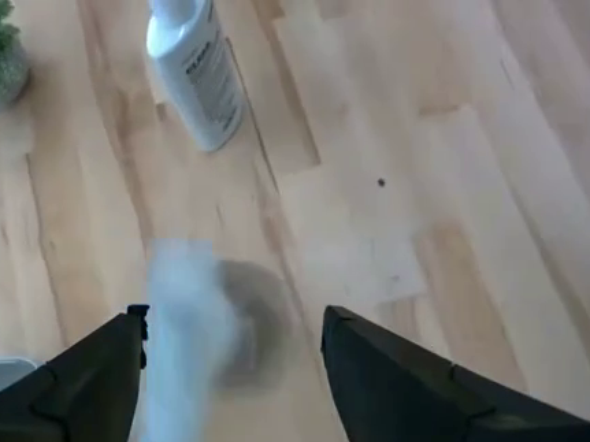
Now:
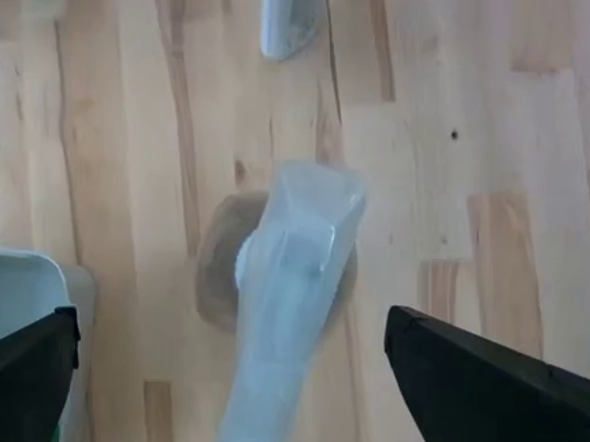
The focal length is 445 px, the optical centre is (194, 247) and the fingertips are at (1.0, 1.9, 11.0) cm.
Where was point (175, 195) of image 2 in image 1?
[144, 280]
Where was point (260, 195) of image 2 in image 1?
[217, 266]
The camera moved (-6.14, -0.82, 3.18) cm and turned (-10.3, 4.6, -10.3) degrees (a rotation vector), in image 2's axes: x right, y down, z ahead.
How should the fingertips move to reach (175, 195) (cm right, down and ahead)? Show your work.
In image 1: (144, 280)
Lens distortion: small
Corrected for the turn = (144, 280) rotated by (10.3, -4.6, 10.3) degrees = (109, 187)
Parallax in x = 109 - 175 = -66 px
Pixels from centre = 109 - 194 = -85 px
Depth = (focal length · move right - pixels from centre · move ahead) / parallax = (445 · (-6.14) - (-85) · 3.18) / (-66) = (-2732.3 - (-270.3)) / (-66) = -2462 / (-66) = 37.3 cm
Right of the camera = (x - centre x) · depth / focal length = (175 - 194) · 37.3 / 445 = -1.6 cm
Down from the camera = (y - centre y) · depth / focal length = (195 - 247) · 37.3 / 445 = -4.4 cm
From the fingertips = (right, down, depth) - fingertips = (-1.6, -4.4, 37.3) - (1.0, 1.9, 11.0) = (-2.6, -6.3, 26.3) cm
Would closing now pinch that exact spot? no
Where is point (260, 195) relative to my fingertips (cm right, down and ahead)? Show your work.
In image 1: (217, 266)
Lens distortion: small
Corrected for the turn = (217, 266) rotated by (10.3, -4.6, 10.3) degrees = (185, 187)
Parallax in x = 185 - 260 = -75 px
Pixels from centre = 185 - 194 = -9 px
Depth = (focal length · move right - pixels from centre · move ahead) / parallax = (445 · (-6.14) - (-9) · 3.18) / (-75) = (-2732.3 - (-28.62)) / (-75) = -2703.68 / (-75) = 36.0 cm
Right of the camera = (x - centre x) · depth / focal length = (260 - 194) · 36.0 / 445 = 5.3 cm
Down from the camera = (y - centre y) · depth / focal length = (195 - 247) · 36.0 / 445 = -4.2 cm
From the fingertips = (right, down, depth) - fingertips = (5.3, -4.2, 36.0) - (1.0, 1.9, 11.0) = (4.3, -6.1, 25.0) cm
Would closing now pinch that exact spot? no
